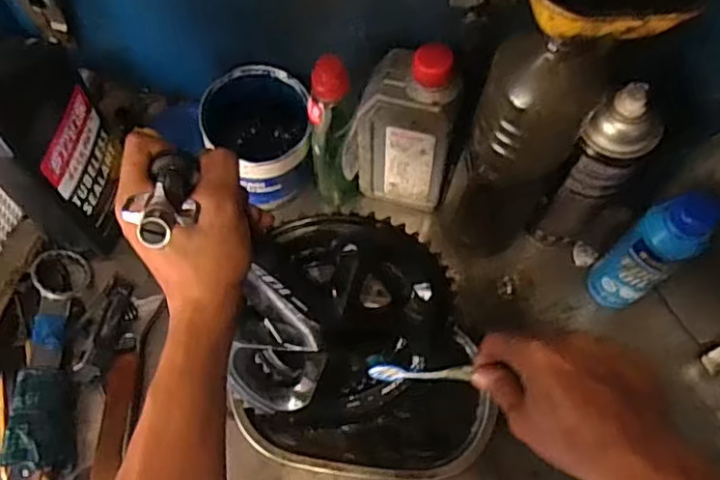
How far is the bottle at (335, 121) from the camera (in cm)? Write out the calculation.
Edge pixels: (327, 53), (335, 208)
True size ≈ 14.0 cm
Apparent size = sqrt((335 - 327)^2 + (208 - 53)^2) = 155 px
Focal length ≈ 640 px
Distance from the camera = focal length * true size / apparent size = 640 * 14.0 / 155 = 57.8 cm
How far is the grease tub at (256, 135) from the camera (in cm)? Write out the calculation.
Edge pixels: (263, 63), (263, 209)
True size ≈ 14.0 cm
Apparent size = 209 - 63 = 146 px
Distance from the camera = focal length * true size / apparent size = 640 * 14.0 / 146 = 61.4 cm
